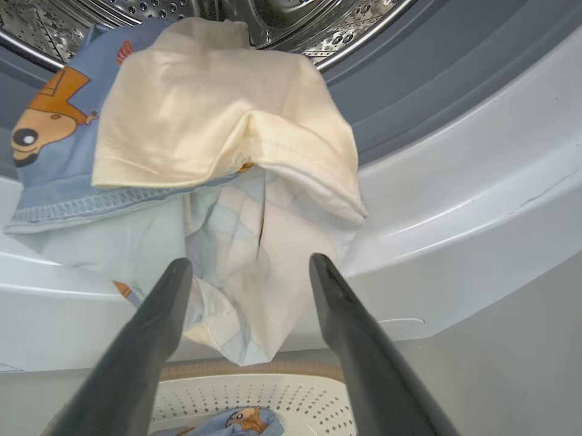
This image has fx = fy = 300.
**Question:** In this picture, how far from the camera is the grey-blue seal near (417, 79)?
**Answer:** 119 mm.

**Question:** From the camera's point of view, is the light blue printed garment near (54, 152) or the surface at (357, 275) farther away?
**Answer:** The surface at (357, 275).

**Question:** Need depth of the surface at (46, 215) from the camera.
**Answer:** 96 mm.

**Question:** Is the camera more than 510 mm away from the surface at (371, 292)? (yes/no)
**Answer:** No.

